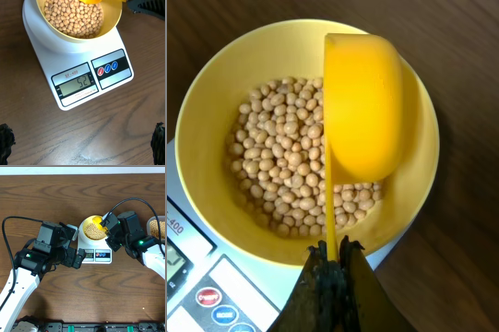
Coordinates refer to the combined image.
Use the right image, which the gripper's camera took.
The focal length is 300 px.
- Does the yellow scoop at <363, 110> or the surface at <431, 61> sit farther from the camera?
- That would be the surface at <431, 61>.
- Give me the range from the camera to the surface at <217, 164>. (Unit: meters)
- 0.153 meters.
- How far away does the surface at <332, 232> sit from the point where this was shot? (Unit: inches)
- It's roughly 3.5 inches from the lens.
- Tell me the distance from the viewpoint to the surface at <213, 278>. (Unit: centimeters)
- Looks like 17.4 centimeters.
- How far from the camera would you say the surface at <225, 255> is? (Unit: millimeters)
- The surface at <225, 255> sits about 176 millimeters away.
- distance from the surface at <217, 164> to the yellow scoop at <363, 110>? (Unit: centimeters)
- Around 8.7 centimeters, point to point.
